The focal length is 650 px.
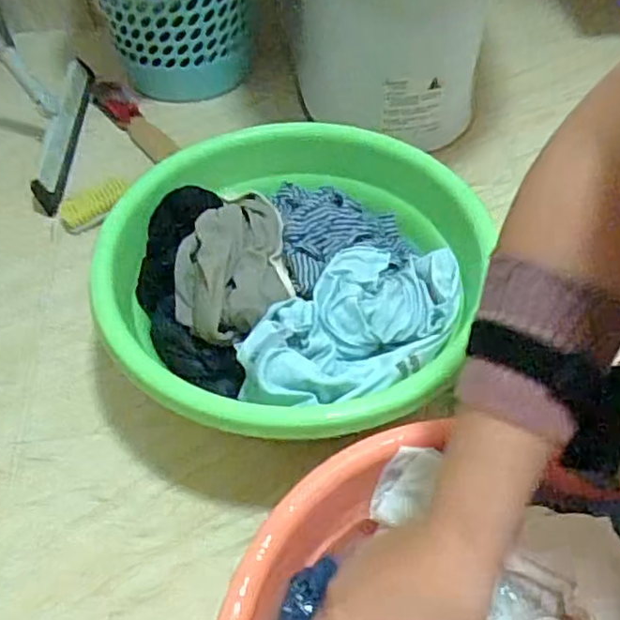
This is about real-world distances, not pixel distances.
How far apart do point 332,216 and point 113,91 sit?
0.487 m

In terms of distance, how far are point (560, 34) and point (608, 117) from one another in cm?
88.5

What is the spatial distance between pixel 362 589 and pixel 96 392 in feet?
1.263

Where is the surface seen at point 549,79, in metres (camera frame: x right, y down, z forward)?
(0.369, -0.356, 0.992)

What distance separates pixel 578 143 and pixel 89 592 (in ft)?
1.608

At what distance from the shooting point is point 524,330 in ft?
1.085

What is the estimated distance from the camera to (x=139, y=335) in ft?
1.817

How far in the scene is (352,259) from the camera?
2.015ft

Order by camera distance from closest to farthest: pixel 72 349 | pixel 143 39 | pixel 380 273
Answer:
pixel 380 273
pixel 72 349
pixel 143 39

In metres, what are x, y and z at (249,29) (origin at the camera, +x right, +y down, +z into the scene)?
(-0.083, -0.385, 0.884)

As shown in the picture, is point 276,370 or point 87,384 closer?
point 276,370

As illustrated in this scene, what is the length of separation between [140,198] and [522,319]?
42.0cm

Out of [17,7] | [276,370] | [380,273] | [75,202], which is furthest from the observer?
[17,7]

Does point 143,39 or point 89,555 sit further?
point 143,39

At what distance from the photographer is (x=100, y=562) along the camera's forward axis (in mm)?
548

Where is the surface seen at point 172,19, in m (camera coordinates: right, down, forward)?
(-0.177, -0.374, 0.829)

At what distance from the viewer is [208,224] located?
0.617m

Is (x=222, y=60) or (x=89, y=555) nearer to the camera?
(x=89, y=555)

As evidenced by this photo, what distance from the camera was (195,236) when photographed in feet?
1.998

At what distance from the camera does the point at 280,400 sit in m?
0.545

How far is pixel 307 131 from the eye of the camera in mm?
694

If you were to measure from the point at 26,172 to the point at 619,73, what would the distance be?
2.396 ft

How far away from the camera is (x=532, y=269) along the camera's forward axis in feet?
1.075
